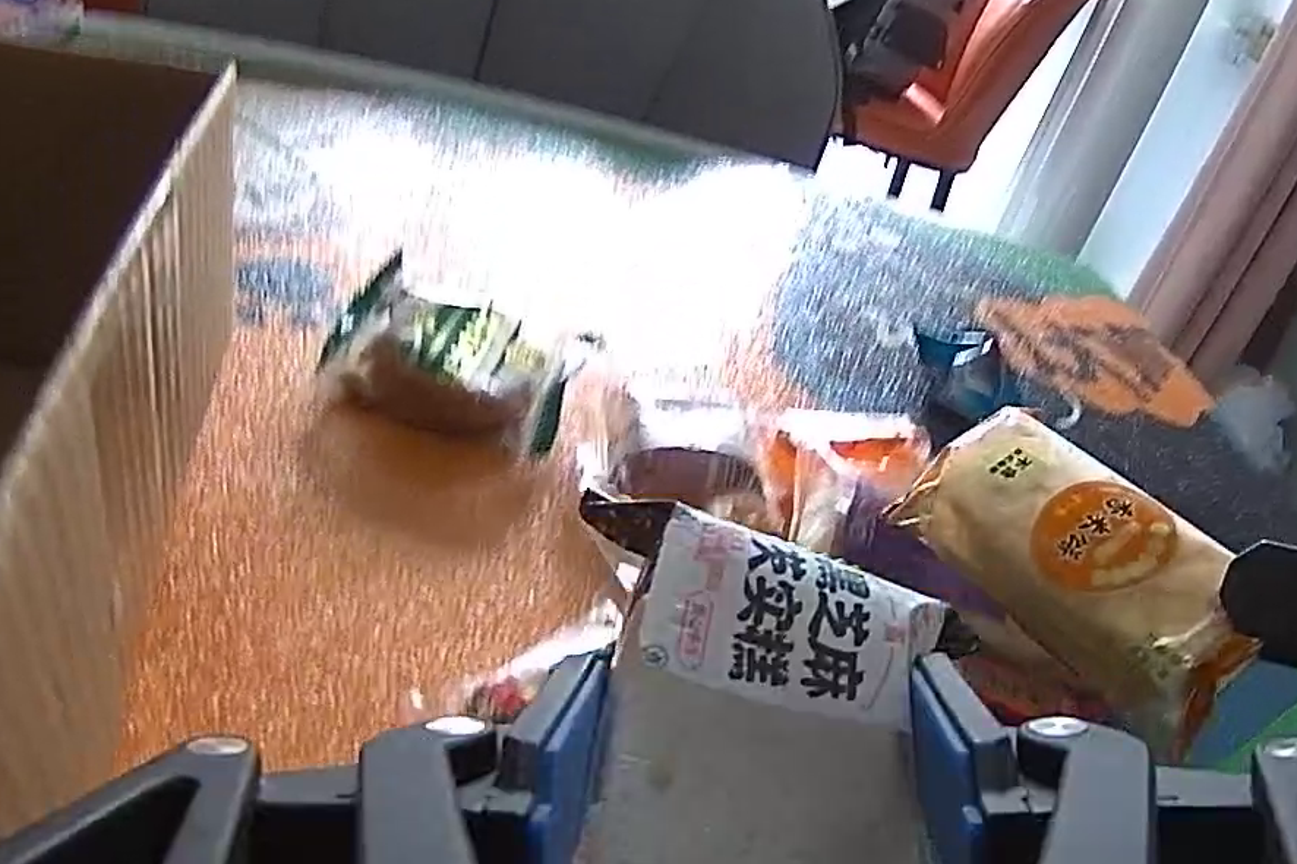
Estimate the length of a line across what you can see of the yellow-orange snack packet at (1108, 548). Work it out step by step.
Actual size ~ 3.7 cm
Edge pixels: (1033, 636), (1152, 499)
Size in pixels = sqrt((1152 - 1033)**2 + (636 - 499)**2) = 181 px
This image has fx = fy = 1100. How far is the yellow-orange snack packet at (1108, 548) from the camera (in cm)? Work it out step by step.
Depth = focal length * actual size / size in pixels = 1100 * 3.7 / 181 = 22.5 cm
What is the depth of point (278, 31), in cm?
60.9
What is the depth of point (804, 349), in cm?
42.8
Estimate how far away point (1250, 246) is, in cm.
181.6
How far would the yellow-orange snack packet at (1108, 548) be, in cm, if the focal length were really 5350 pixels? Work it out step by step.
Depth = focal length * actual size / size in pixels = 5350 * 3.7 / 181 = 109.4 cm
